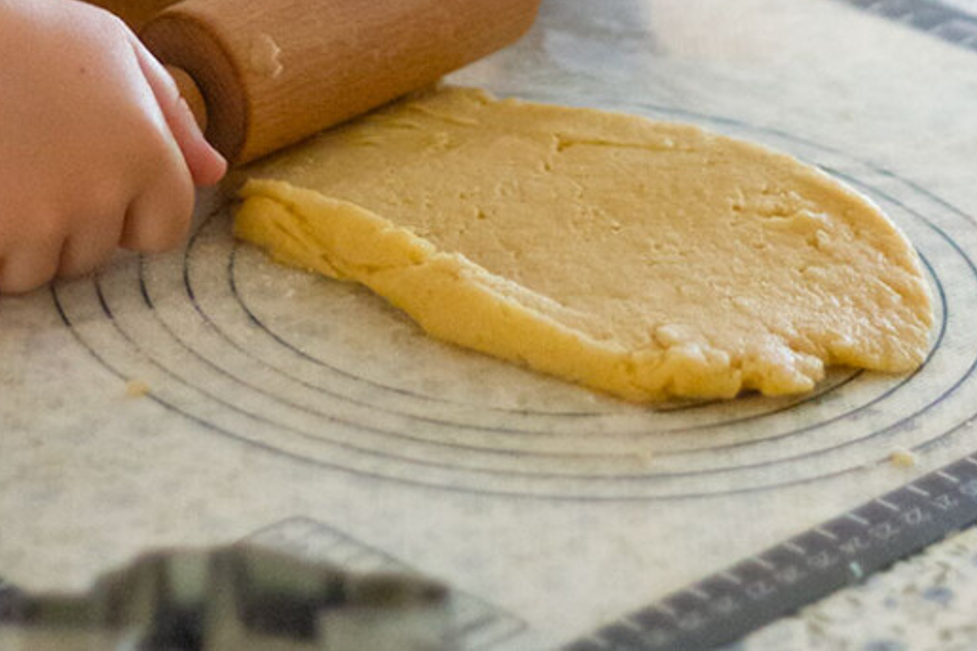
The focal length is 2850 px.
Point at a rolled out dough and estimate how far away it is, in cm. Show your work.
Position in the image: (600, 247)
Opposite edges: (247, 179), (930, 310)
Apparent size = sqrt((930 - 247)^2 + (310 - 179)^2) = 695 px
Real size ≈ 16.1 cm
Distance from the camera = focal length * real size / apparent size = 2850 * 16.1 / 695 = 66.0 cm
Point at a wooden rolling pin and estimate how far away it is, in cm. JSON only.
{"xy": [374, 16], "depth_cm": 70.9}
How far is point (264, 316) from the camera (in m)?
0.649
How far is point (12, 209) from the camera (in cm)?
63.2
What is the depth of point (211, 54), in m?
0.692
